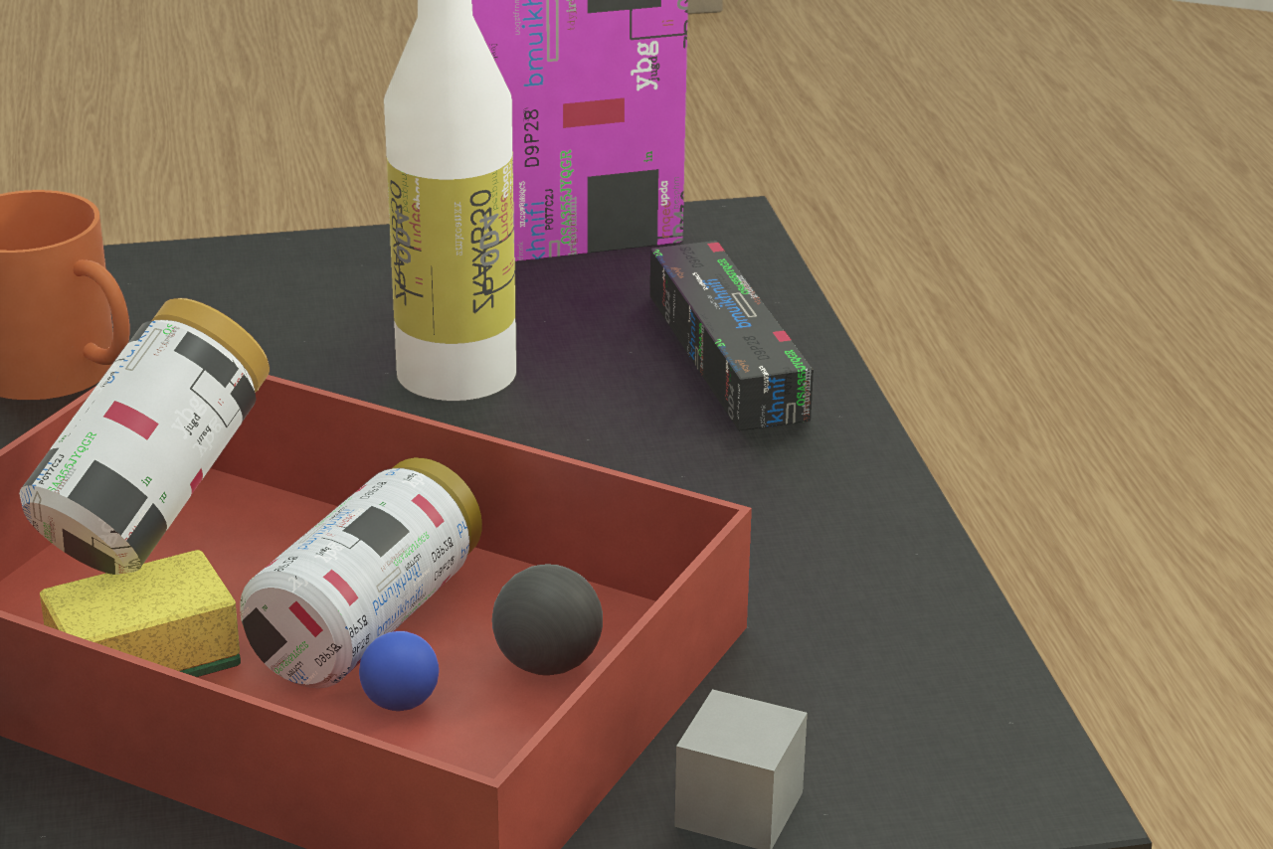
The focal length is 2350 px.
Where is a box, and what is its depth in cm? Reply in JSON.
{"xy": [731, 336], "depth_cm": 146.4}
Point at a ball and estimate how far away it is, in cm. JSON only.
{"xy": [399, 671], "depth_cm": 115.8}
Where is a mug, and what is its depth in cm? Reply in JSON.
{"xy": [55, 296], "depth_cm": 143.3}
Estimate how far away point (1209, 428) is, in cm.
307.1
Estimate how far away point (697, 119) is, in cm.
396.4
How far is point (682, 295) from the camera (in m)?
1.514
